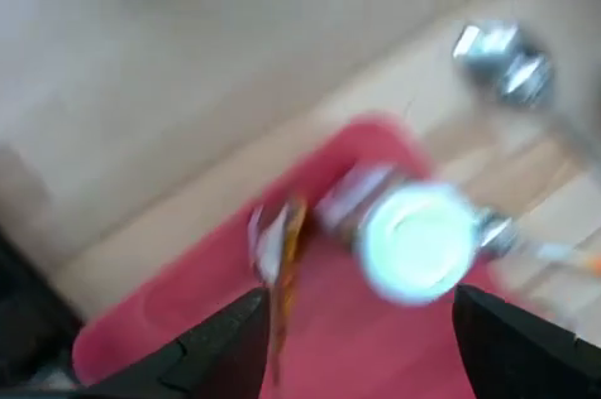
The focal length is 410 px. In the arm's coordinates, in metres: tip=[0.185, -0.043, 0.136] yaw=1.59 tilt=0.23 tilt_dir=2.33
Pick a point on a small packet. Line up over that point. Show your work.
Small packet: at (276, 248)
Where the gripper would land: (301, 216)
Error right in the picture ≈ -0.017 m
Error up in the picture ≈ -0.013 m
Picture right, in the arm's axes = (cos(yaw), sin(yaw)) = (cos(1.59), sin(1.59)) = (-0.019, 1.000)
Picture up, in the arm's axes = (-sin(yaw), cos(yaw)) = (-1.000, -0.019)
Move = error right · picture right + error up · picture up = -0.017 · (-0.019, 1.000) + (-0.013) · (-1.000, -0.019) = (0.013, -0.017) m
New position = tip + move = (0.185, -0.043) + (0.013, -0.017) = (0.198, -0.060) m
Length of the move = √(0.013² + (-0.017)²) = 0.021 m
Lined up already (within 0.02 m)? 0.021 ≥ 0.02, so no
